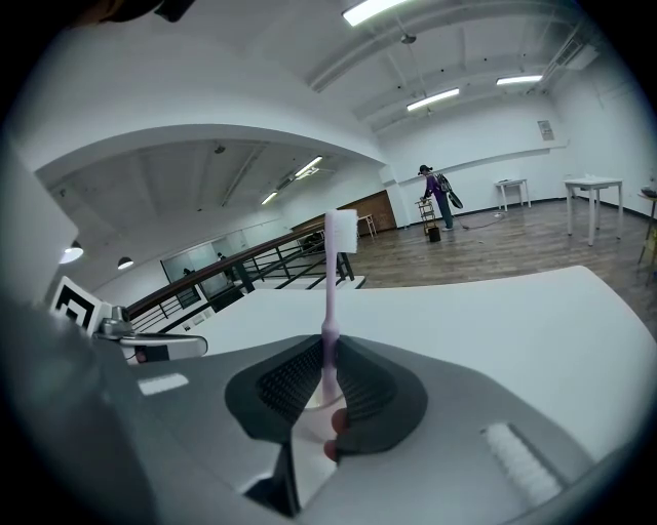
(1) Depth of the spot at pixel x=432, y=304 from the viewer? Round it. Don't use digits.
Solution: twenty-six centimetres
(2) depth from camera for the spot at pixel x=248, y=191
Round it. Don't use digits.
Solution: five hundred fifty-six centimetres
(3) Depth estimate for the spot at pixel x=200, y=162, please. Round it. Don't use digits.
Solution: two hundred sixty-seven centimetres
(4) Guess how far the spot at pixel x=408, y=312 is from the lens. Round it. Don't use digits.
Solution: twenty-six centimetres
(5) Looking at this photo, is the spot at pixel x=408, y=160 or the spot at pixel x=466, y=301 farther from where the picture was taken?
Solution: the spot at pixel x=408, y=160
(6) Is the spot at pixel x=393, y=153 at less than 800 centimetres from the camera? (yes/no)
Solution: yes
